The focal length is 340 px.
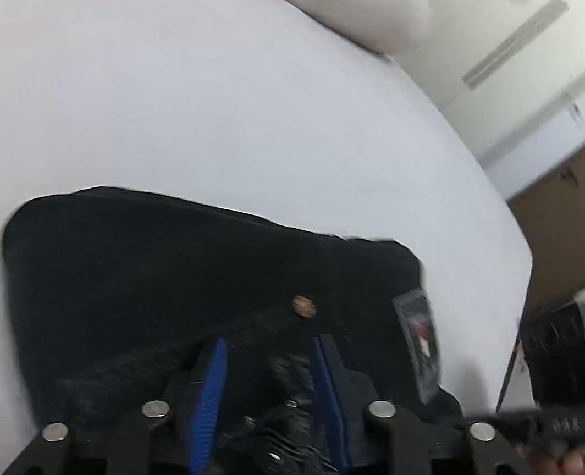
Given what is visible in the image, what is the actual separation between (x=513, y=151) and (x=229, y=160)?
93.50 inches

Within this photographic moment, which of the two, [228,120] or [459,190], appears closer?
[228,120]

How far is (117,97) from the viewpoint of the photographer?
241 millimetres

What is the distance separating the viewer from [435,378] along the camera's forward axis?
23.1cm

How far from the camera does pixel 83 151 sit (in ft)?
0.63

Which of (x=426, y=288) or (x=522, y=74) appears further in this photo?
(x=522, y=74)

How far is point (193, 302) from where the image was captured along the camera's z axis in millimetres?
156

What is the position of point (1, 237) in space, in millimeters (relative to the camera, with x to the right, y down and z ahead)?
(-152, -3, 130)

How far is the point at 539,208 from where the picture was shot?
6.662 ft

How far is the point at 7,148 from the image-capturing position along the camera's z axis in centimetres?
15.4

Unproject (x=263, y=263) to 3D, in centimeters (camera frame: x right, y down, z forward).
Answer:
(-1.6, 1.5, 18.9)

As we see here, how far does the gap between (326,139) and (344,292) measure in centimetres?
26.8

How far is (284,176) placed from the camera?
0.32 meters

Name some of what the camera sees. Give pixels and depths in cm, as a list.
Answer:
- black pants (167, 278): 15.5 cm
- white bed (112, 96): 23.8 cm

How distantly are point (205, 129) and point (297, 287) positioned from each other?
176mm

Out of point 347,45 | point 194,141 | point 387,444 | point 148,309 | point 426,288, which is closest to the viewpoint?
point 387,444

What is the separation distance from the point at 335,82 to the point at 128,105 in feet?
1.47

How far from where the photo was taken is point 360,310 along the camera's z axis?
0.696 feet
